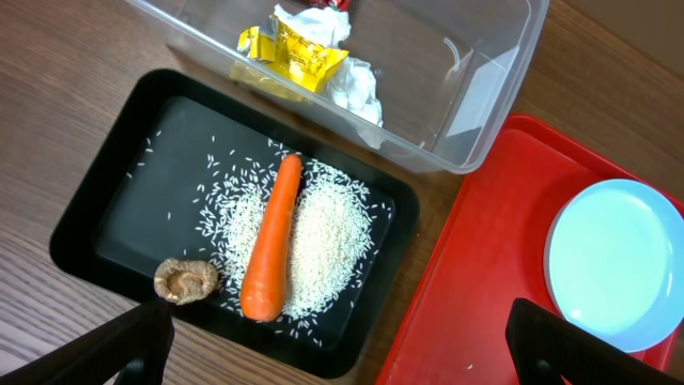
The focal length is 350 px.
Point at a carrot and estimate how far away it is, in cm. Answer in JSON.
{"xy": [262, 295], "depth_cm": 29.1}
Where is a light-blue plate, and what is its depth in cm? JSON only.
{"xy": [613, 258], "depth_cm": 39.3}
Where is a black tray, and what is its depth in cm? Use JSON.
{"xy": [118, 235], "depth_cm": 31.4}
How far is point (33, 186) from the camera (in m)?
0.306
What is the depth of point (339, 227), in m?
0.344
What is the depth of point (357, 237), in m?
0.347
